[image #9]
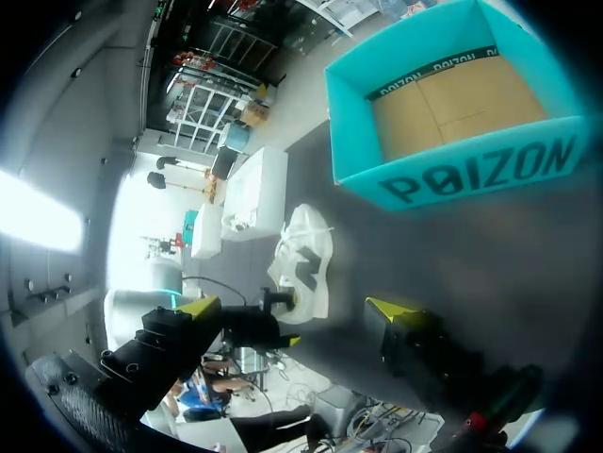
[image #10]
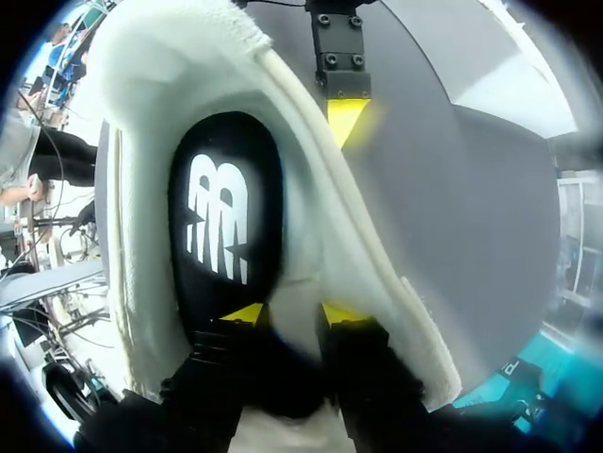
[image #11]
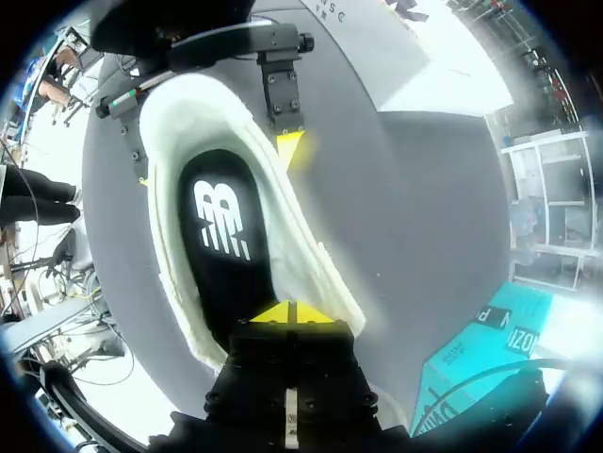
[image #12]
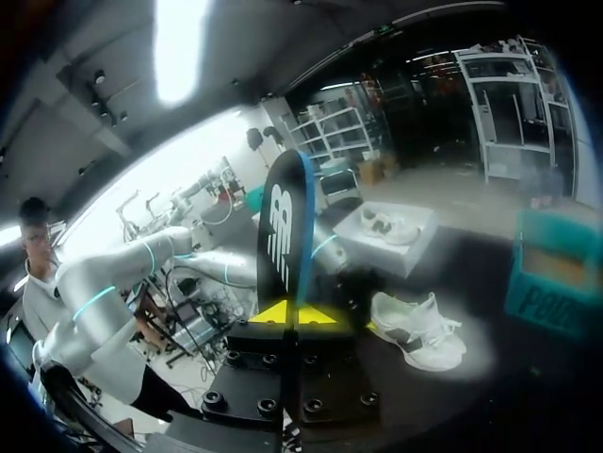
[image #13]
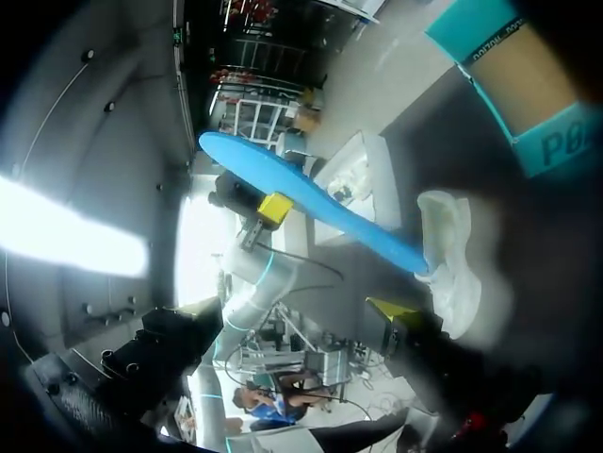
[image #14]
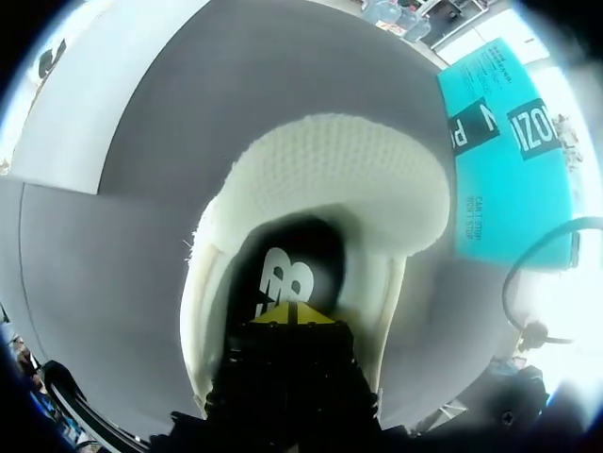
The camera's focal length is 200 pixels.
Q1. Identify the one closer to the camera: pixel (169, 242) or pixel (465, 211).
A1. pixel (169, 242)

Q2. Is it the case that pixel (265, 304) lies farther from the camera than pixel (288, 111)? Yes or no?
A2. no

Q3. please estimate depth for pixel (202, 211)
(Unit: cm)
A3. 12.3 cm

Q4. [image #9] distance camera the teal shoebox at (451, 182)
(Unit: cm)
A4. 19.5 cm

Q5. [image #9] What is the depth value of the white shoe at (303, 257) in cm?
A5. 42.3 cm

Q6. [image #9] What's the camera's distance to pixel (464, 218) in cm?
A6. 22.7 cm

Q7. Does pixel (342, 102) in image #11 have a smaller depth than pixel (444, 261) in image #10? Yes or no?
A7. no

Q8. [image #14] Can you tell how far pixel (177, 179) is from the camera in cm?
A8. 11.8 cm

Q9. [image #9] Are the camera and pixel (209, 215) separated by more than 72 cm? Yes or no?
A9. yes

